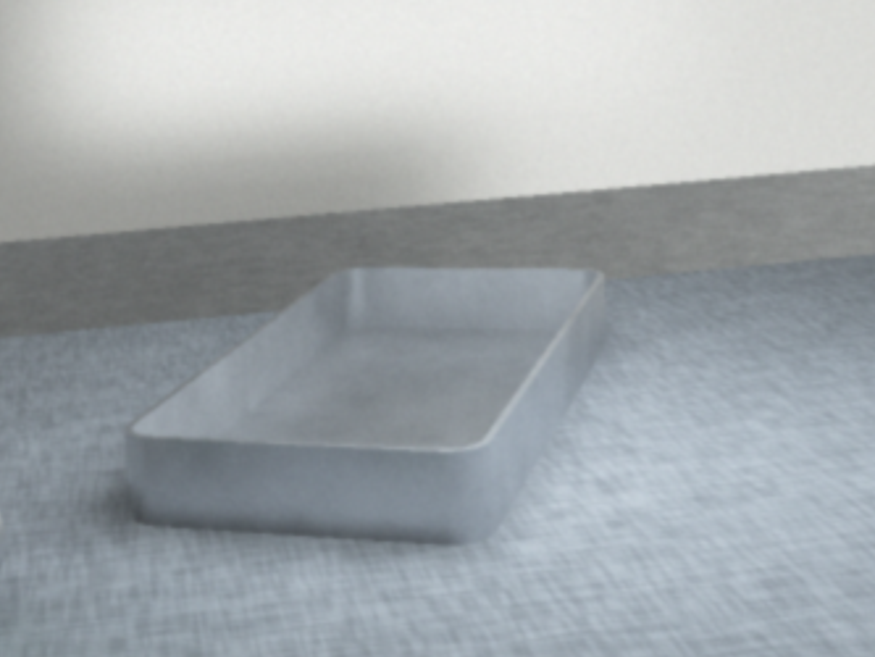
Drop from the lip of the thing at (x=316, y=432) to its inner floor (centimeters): 4.4
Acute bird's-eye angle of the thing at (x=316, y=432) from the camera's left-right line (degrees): 75
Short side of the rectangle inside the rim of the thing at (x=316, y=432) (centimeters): 18.9
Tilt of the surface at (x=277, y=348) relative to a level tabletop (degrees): 90
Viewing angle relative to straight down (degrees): 75
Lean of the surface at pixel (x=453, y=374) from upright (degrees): 90
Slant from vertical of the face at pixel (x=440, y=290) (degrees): 0
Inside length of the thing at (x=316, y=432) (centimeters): 38.4
